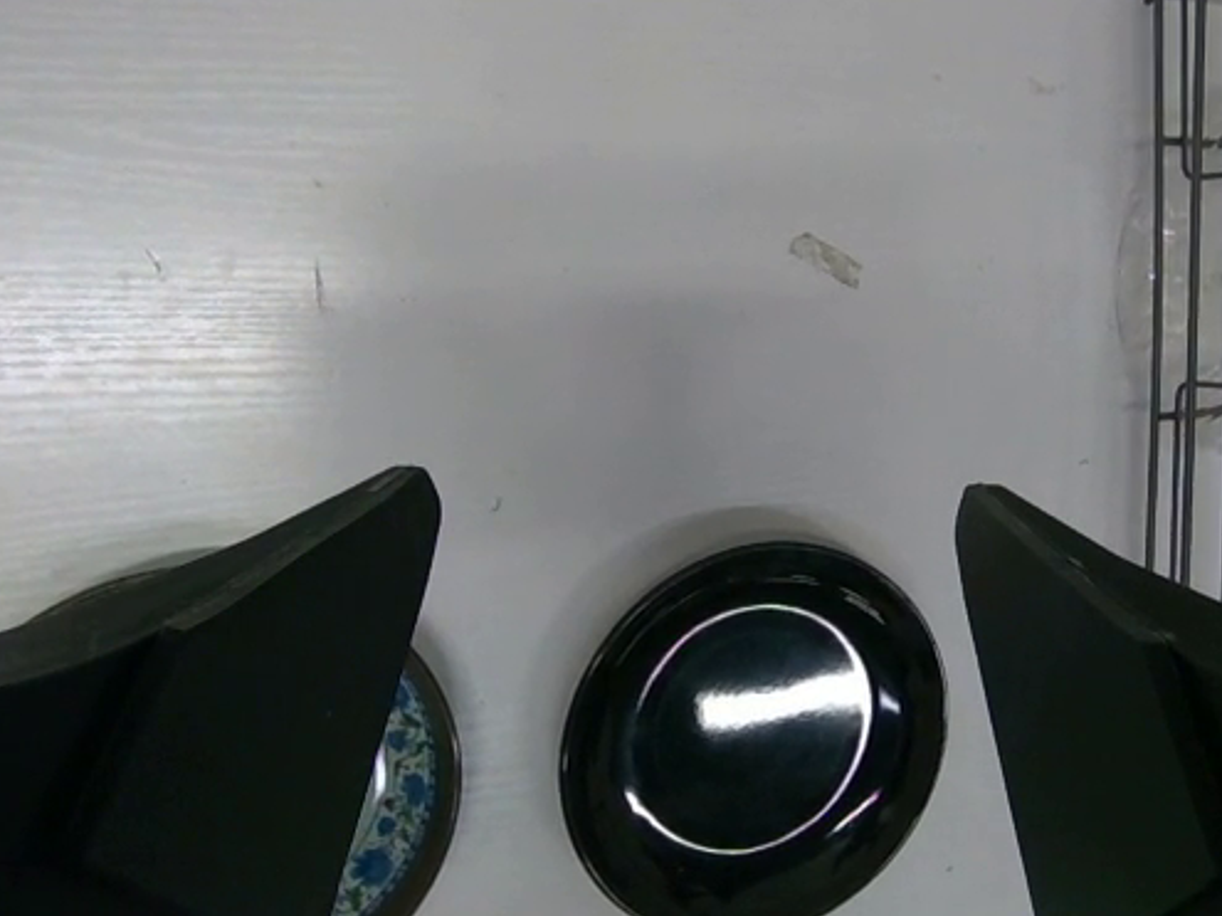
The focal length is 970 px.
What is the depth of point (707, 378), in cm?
34.7
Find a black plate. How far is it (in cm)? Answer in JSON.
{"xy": [756, 741], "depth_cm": 36.0}
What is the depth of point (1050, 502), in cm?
40.0
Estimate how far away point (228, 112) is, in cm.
29.0
